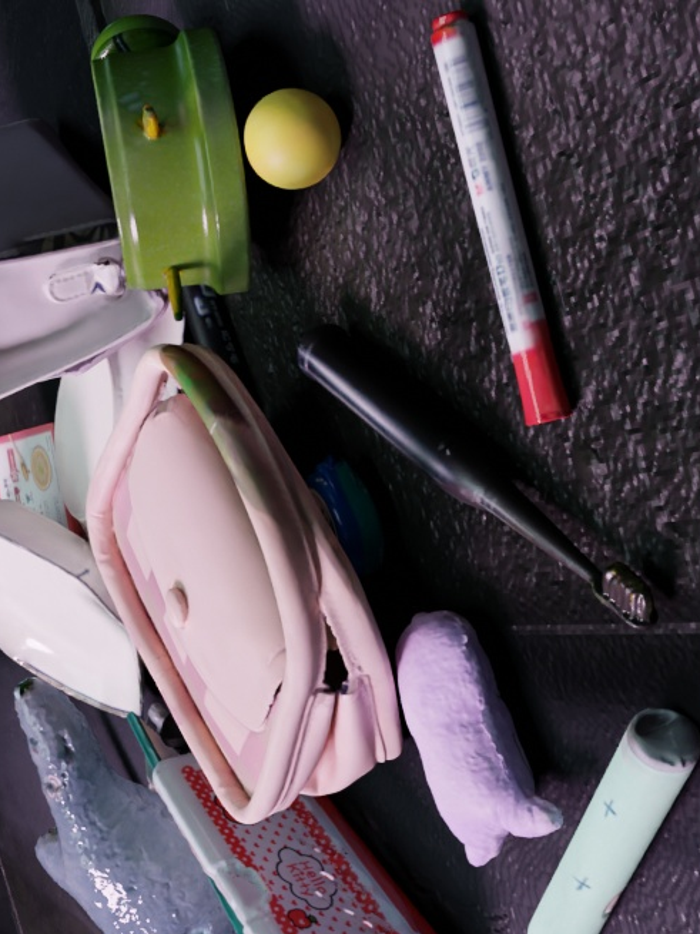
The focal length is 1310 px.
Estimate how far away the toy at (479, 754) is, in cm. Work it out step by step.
Edge pixels: (415, 614), (523, 838)
Real size ≈ 10.3 cm
Size in pixels = √((523 − 415)² + (838 − 614)²) = 249 px
Depth = focal length × real size ÷ size in pixels = 1310 × 10.3 ÷ 249 = 54.2 cm
